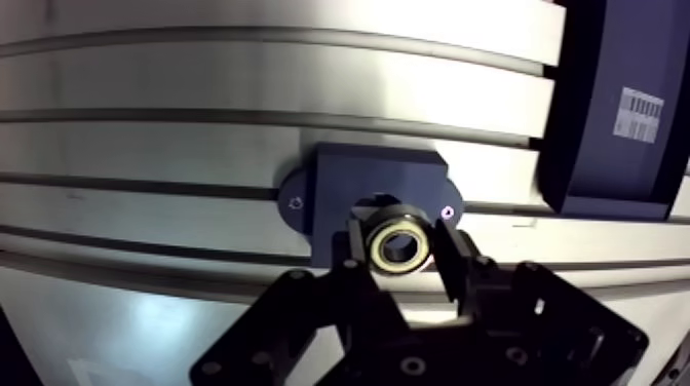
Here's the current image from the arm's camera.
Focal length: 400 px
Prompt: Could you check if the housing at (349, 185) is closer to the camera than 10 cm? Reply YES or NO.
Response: NO

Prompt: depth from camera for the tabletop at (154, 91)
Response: Around 21.8 cm

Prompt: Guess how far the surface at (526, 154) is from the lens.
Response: Around 24.1 cm

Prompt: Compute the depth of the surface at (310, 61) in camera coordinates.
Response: Around 21.4 cm

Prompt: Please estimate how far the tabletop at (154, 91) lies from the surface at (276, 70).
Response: Around 7.7 cm

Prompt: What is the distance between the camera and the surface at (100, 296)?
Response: Around 27.0 cm

